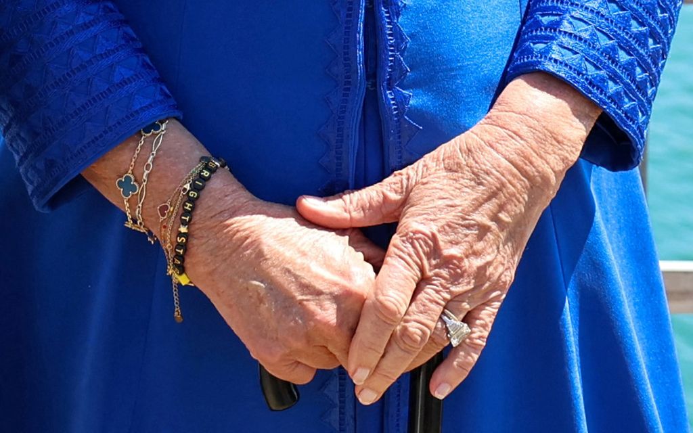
please estimate depth for the beaded friendship bracelet at [185, 219]
[centimetres]
Answer: ~80.7 cm
Report the depth value at pixel [160, 230]. [centimetres]
Answer: ~81.6 cm
Looking at this photo, what's the depth of pixel [118, 44] (centimetres)?
Answer: ~82.2 cm
the depth at pixel [148, 283] (centimetres)?
Answer: ~87.4 cm
What's the distance to pixel [406, 294] from the camera position (centimetres)?
Answer: ~78.0 cm
Please estimate how far pixel [406, 294] lies from the beaded friendship bracelet at [185, 219]. [centimetres]
Answer: ~13.4 cm
